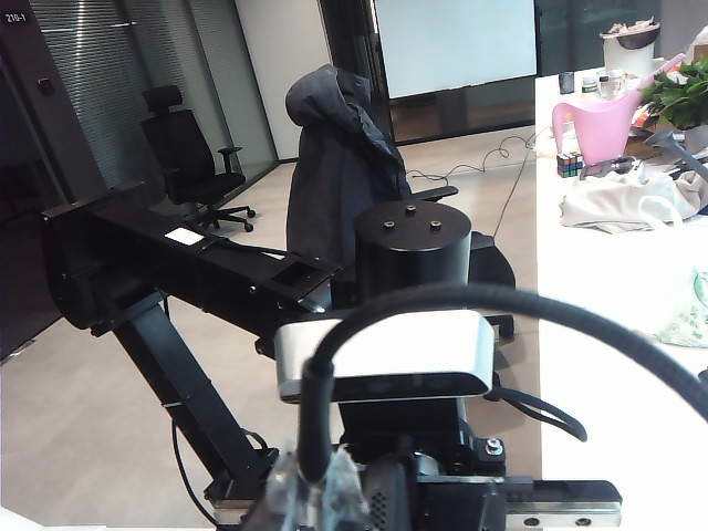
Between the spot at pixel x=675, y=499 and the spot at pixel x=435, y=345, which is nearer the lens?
the spot at pixel x=435, y=345
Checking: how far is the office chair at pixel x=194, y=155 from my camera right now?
411 cm
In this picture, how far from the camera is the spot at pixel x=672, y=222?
109 cm
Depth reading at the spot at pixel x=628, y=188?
110 cm
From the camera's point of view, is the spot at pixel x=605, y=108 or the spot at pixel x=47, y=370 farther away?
the spot at pixel x=47, y=370
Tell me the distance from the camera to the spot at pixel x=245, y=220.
409 cm
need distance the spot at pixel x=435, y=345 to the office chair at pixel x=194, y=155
428 cm
